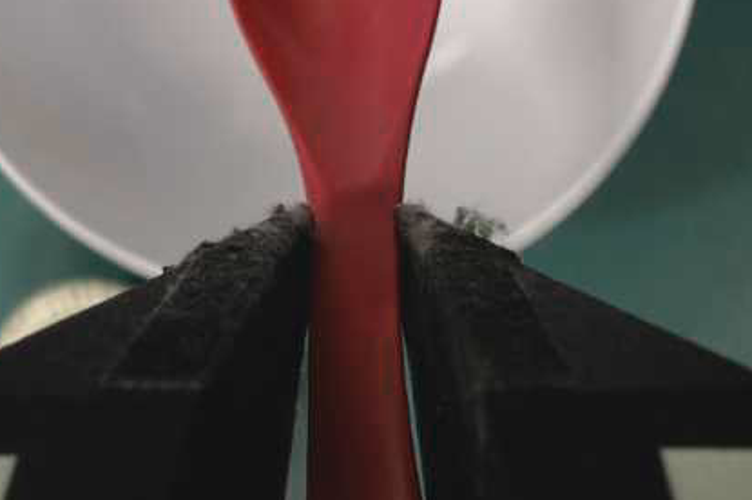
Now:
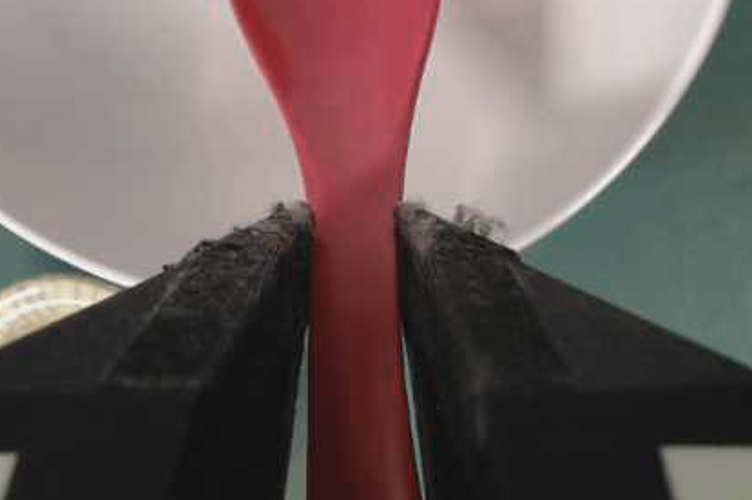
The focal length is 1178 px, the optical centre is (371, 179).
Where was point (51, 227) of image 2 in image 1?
[100, 216]
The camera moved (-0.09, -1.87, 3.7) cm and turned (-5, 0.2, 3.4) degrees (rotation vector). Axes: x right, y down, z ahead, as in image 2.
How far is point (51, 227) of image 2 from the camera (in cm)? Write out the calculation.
Same point in image 1: (100, 216)
Lens distortion: small
Without the rotation = (100, 216) rotated by (5, -0.2, -3.4) degrees = (95, 129)
Parallax in y = 129 - 227 = -98 px
Pixels from centre = 129 - 179 = -50 px
Depth = (focal length * move down - pixels from centre * move ahead) / parallax = (1178 * (-1.87) - (-50) * 3.7) / (-98) = (-2202.86 - (-185)) / (-98) = -2017.86 / (-98) = 20.6 cm
